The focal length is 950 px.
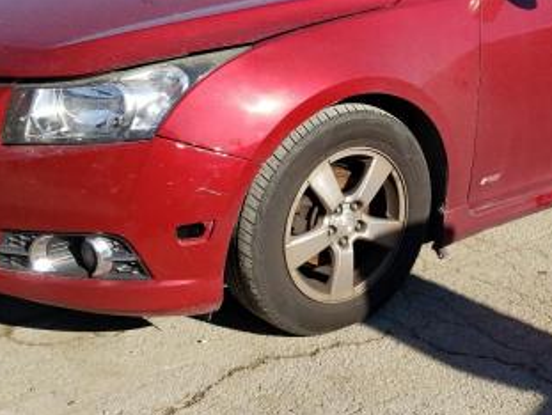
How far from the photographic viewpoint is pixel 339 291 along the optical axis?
10.2ft

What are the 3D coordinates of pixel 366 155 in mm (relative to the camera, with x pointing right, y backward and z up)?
(287, -3014, 166)

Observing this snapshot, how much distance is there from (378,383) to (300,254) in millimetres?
454

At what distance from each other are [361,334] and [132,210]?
0.94 metres

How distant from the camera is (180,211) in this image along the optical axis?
2686mm

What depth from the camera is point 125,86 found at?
2637 mm

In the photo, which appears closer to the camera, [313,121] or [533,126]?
[313,121]

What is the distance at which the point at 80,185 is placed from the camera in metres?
2.65

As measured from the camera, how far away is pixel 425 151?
3.24 metres

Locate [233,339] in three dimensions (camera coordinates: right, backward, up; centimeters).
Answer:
(-13, -313, -42)

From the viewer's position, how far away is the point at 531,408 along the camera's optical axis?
2.73m

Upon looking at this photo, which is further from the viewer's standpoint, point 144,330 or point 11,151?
point 144,330

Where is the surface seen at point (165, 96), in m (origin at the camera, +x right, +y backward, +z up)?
(-0.30, -2.64, 0.31)

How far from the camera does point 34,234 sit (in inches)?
108

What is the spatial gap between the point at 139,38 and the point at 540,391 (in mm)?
1553

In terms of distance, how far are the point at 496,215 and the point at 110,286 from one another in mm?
1443

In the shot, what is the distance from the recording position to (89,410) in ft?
9.01

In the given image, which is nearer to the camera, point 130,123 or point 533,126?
point 130,123

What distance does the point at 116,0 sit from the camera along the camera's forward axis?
9.75 ft

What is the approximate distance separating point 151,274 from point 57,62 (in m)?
0.64

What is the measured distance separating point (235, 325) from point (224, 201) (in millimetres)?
652
